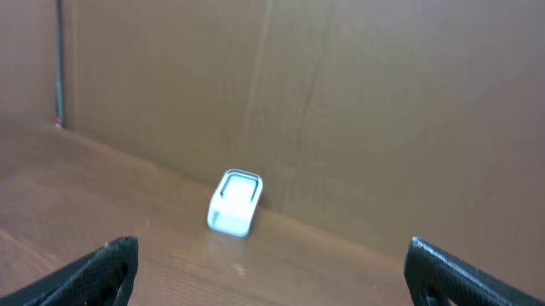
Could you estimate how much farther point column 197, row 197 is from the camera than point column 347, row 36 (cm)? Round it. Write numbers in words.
Twelve centimetres
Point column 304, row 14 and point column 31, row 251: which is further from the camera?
Point column 304, row 14
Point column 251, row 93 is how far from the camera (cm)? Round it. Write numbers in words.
Sixty-six centimetres
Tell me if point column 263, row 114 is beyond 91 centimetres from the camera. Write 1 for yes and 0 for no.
0
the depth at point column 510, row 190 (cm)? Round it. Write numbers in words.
Fifty-one centimetres
